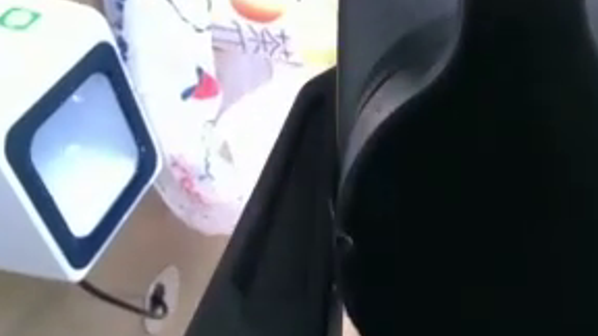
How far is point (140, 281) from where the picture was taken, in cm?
Roughly 57.6 cm from the viewpoint.
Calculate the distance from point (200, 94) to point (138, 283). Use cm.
I get 21.7 cm.
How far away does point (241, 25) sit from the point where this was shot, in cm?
Estimated at 44.0 cm.
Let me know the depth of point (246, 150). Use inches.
Around 18.0 in.
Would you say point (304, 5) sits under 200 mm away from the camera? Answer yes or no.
No
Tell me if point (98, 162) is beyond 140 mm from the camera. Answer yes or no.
Yes
